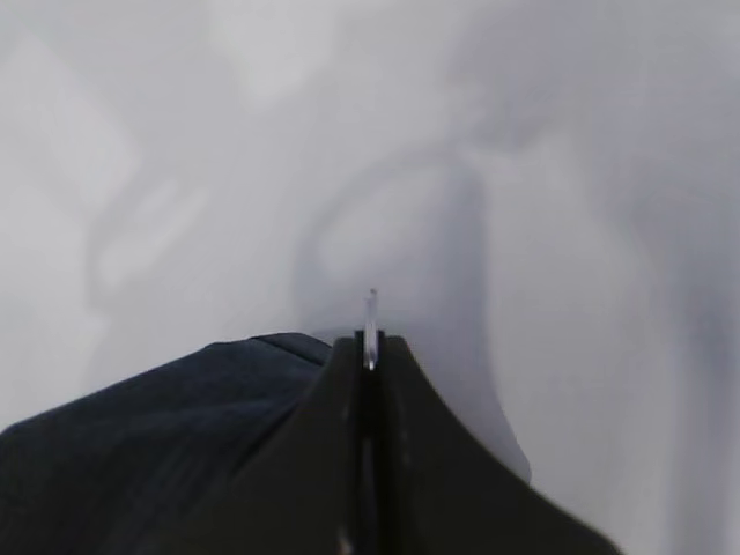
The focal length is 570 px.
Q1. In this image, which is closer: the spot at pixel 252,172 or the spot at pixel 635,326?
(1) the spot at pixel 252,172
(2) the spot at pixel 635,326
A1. 2

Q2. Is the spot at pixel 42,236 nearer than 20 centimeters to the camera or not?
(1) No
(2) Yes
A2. 1

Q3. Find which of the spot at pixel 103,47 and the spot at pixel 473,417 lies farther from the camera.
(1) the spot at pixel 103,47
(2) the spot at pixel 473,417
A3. 1

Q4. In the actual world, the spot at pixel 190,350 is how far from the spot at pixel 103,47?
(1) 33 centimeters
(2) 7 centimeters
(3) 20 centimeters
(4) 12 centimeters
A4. 3

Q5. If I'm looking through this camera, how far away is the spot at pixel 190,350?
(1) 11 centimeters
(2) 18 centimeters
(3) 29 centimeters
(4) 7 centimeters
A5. 3

